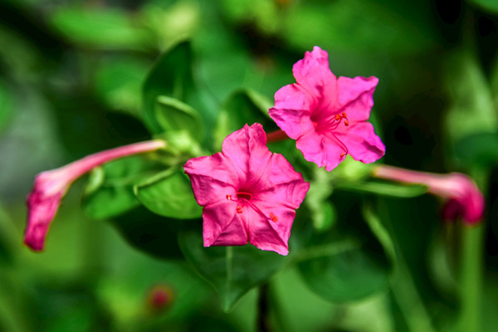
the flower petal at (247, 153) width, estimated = 12 mm.
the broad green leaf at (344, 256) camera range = 218 mm.
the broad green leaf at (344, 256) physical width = 28 mm.
